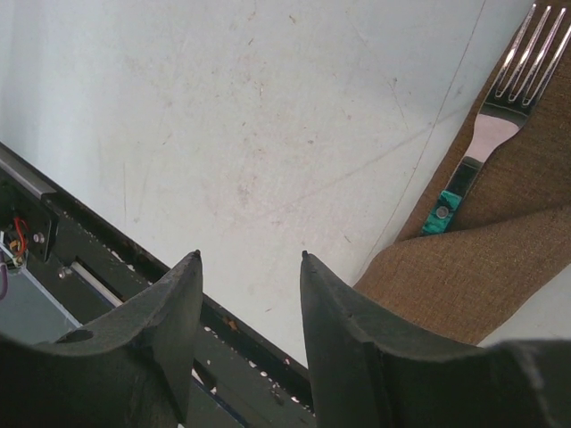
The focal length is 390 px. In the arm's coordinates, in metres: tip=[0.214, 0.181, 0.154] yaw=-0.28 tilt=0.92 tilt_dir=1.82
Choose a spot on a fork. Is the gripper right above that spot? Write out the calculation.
Fork: at (510, 102)
Where the gripper would land: (364, 214)
Error right in the picture ≈ 0.081 m
Error up in the picture ≈ 0.069 m
Picture right, in the arm's axes = (cos(yaw), sin(yaw)) = (cos(-0.28), sin(-0.28)) = (0.961, -0.276)
Picture up, in the arm's axes = (-sin(yaw), cos(yaw)) = (0.276, 0.961)
Move = error right * picture right + error up * picture up = 0.081 * (0.961, -0.276) + 0.069 * (0.276, 0.961) = (0.097, 0.044) m
Goal = tip + move = (0.214, 0.181) + (0.097, 0.044) = (0.311, 0.225) m
Distance to move = sqrt(0.097^2 + 0.044^2) = 0.107 m
Lined up (within 0.02 m)? 0.107 >= 0.02, so no
